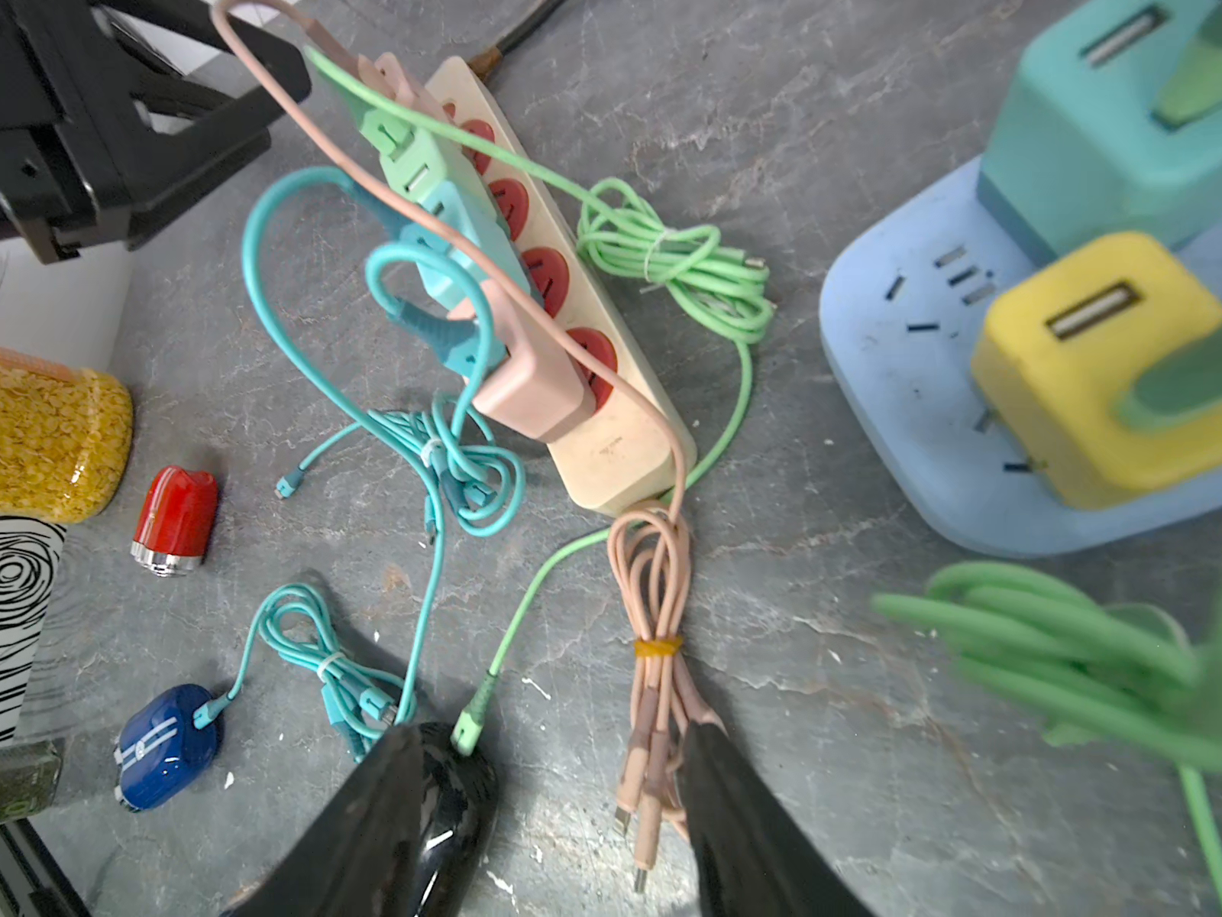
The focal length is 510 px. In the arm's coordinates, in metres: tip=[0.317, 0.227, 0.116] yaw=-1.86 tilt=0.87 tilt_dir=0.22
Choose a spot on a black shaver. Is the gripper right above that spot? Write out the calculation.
Black shaver: pixel (470, 803)
Going straight down, the gripper lands at: (698, 685)
Offset right in the picture ≈ -0.090 m
Offset up in the picture ≈ -0.045 m
Picture right, in the arm's axes = (cos(yaw), sin(yaw)) = (cos(-1.86), sin(-1.86)) = (-0.285, -0.958)
Picture up, in the arm's axes = (-sin(yaw), cos(yaw)) = (0.958, -0.285)
Move = offset right * picture right + offset up * picture up = -0.090 * (-0.285, -0.958) + (-0.045) * (0.958, -0.285) = (-0.017, 0.099) m
Goal = tip + move = (0.317, 0.227) + (-0.017, 0.099) = (0.300, 0.326) m
Distance to move = sqrt((-0.017)^2 + 0.099^2) = 0.100 m
Lined up (within 0.02 m)? 0.100 >= 0.02, so no
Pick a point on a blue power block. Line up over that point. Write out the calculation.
Blue power block: pixel (905, 356)
Going straight down, the gripper lands at: (698, 685)
Offset right in the picture ≈ 0.071 m
Offset up in the picture ≈ 0.089 m
Picture right, in the arm's axes = (cos(yaw), sin(yaw)) = (cos(-1.86), sin(-1.86)) = (-0.285, -0.958)
Picture up, in the arm's axes = (-sin(yaw), cos(yaw)) = (0.958, -0.285)
Move = offset right * picture right + offset up * picture up = 0.071 * (-0.285, -0.958) + 0.089 * (0.958, -0.285) = (0.065, -0.093) m
Goal = tip + move = (0.317, 0.227) + (0.065, -0.093) = (0.382, 0.134) m
Distance to move = sqrt(0.065^2 + (-0.093)^2) = 0.113 m
Already lined up (within 0.02 m)? 0.113 >= 0.02, so no
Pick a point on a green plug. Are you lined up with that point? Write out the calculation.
Green plug: pixel (470, 723)
Going straight down, the gripper lands at: (698, 685)
Offset right in the picture ≈ -0.093 m
Offset up in the picture ≈ -0.019 m
Picture right, in the arm's axes = (cos(yaw), sin(yaw)) = (cos(-1.86), sin(-1.86)) = (-0.285, -0.958)
Picture up, in the arm's axes = (-sin(yaw), cos(yaw)) = (0.958, -0.285)
Move = offset right * picture right + offset up * picture up = -0.093 * (-0.285, -0.958) + (-0.019) * (0.958, -0.285) = (0.008, 0.095) m
Goal = tip + move = (0.317, 0.227) + (0.008, 0.095) = (0.325, 0.322) m
Distance to move = sqrt(0.008^2 + 0.095^2) = 0.095 m
Lined up (within 0.02 m)? 0.095 >= 0.02, so no
